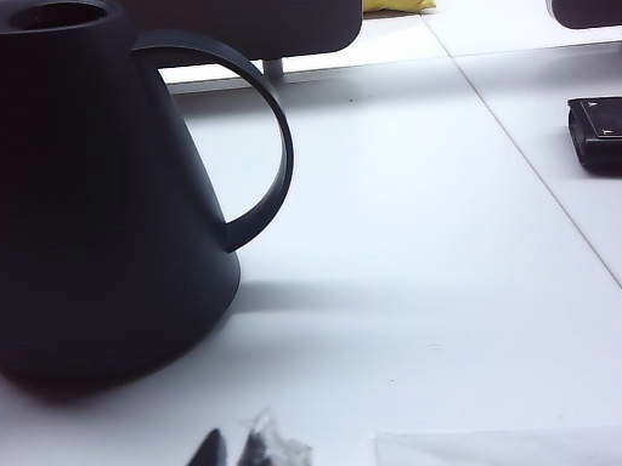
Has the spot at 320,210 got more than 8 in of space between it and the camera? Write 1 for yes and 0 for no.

1

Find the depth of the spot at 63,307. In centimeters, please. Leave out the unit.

25.6

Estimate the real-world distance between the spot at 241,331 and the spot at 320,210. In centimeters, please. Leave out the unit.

12.4

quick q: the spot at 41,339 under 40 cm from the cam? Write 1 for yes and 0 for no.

1

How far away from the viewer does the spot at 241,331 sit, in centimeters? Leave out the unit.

30.3

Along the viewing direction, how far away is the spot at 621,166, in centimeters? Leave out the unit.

41.1

